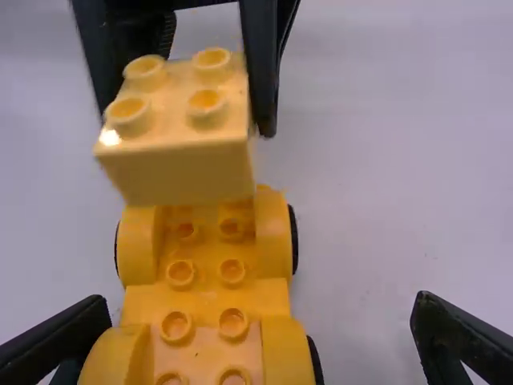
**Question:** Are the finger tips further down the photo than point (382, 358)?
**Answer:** No.

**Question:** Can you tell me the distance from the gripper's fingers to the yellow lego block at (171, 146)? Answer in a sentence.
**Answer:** I'd put it at 5.8 cm.

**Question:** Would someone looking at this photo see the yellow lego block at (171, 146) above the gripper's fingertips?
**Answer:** Yes.

